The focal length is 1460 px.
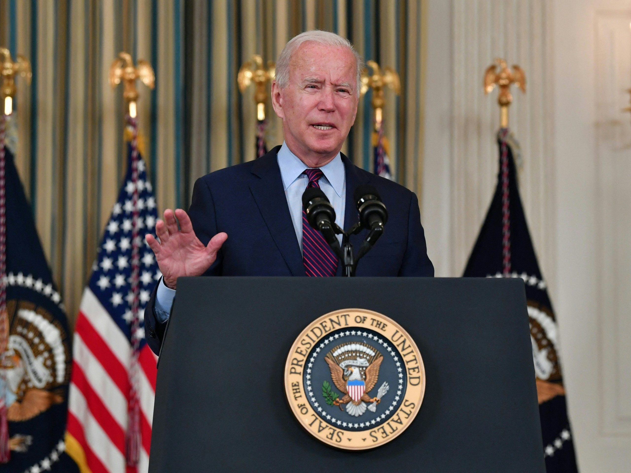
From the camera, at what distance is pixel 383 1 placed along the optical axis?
9648mm

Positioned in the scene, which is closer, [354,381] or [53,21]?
[354,381]

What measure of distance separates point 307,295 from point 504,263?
6.26 meters

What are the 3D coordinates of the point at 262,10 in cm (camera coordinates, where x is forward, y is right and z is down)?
(955, -35, -148)

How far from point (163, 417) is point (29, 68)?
6.17 m

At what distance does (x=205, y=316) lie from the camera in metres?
2.59

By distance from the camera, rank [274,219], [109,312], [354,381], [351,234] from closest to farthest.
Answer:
[354,381]
[351,234]
[274,219]
[109,312]

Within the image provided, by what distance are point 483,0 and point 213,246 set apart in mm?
6887

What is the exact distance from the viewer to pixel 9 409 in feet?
26.7

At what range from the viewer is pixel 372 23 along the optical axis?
380 inches

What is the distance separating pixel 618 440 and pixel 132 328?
3.36 metres

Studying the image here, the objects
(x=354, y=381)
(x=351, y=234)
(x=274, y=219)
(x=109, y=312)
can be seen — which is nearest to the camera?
(x=354, y=381)

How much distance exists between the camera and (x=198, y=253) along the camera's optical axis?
10.7ft

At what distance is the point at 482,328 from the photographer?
2691 mm

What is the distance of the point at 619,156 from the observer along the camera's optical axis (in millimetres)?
9945

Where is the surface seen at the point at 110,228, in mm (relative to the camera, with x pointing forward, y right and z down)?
(8500, -1199, -47)

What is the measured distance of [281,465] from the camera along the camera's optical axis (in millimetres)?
2465

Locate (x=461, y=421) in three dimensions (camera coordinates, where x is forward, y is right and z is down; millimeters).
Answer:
(2588, 260, 329)

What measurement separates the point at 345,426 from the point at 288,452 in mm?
109

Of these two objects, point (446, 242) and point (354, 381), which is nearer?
point (354, 381)

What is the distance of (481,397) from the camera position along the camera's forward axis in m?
2.63

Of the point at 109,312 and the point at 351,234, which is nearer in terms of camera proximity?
the point at 351,234

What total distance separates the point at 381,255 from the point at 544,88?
5968 millimetres
